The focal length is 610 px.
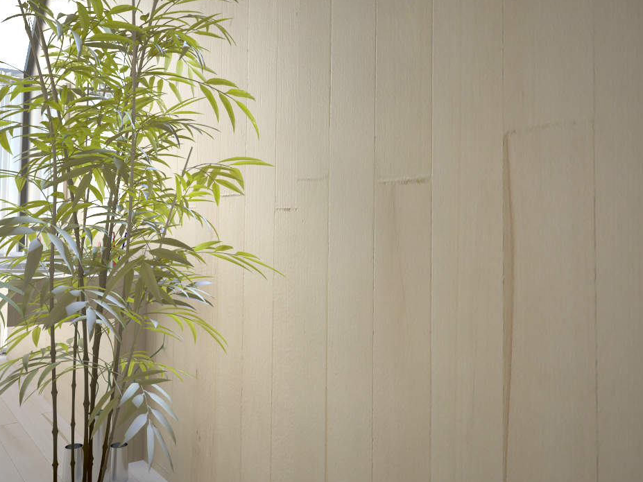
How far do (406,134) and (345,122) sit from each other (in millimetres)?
228

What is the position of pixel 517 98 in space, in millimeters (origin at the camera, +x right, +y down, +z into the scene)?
(362, -262, 1114)

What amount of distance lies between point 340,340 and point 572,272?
67cm

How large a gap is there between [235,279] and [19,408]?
204 cm

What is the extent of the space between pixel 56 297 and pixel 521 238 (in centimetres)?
192

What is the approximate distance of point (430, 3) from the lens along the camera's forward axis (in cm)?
129

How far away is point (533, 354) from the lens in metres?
1.10

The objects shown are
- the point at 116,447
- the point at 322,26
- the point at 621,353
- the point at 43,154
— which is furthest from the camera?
the point at 116,447

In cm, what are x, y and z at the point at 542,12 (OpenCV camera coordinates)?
(39, -41, 107)

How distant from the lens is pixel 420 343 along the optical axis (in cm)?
132

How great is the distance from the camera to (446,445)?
1270 mm

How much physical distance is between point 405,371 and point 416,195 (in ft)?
1.27

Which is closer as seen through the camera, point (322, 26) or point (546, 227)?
point (546, 227)

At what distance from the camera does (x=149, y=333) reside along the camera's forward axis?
2.61 metres

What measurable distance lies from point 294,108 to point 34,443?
2081 millimetres

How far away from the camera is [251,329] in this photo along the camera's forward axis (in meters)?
1.91

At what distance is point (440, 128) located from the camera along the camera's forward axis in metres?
1.27

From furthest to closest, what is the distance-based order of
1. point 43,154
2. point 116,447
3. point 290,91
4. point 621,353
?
point 116,447 → point 290,91 → point 43,154 → point 621,353

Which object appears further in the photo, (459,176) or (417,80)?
(417,80)

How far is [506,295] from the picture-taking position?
1145 millimetres

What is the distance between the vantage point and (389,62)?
140 centimetres

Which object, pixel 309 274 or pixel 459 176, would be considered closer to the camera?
pixel 459 176

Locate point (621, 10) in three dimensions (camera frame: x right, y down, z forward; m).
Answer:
(0.48, -0.37, 0.95)
